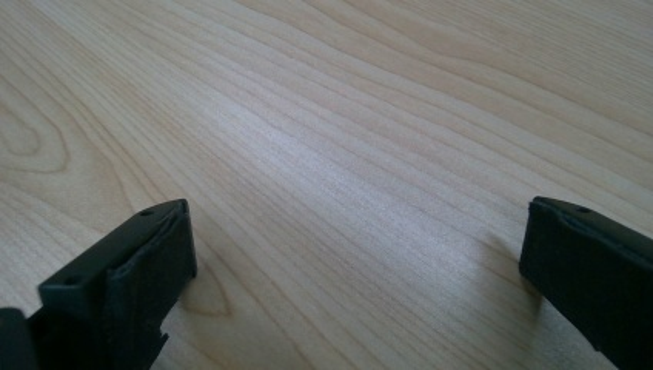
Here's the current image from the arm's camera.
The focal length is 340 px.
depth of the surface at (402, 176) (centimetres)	10.9
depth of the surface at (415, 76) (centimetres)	12.9
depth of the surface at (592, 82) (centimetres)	12.8
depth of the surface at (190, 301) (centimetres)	9.2
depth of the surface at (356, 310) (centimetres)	9.1
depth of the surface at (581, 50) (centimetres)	13.5
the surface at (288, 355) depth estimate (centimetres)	8.6
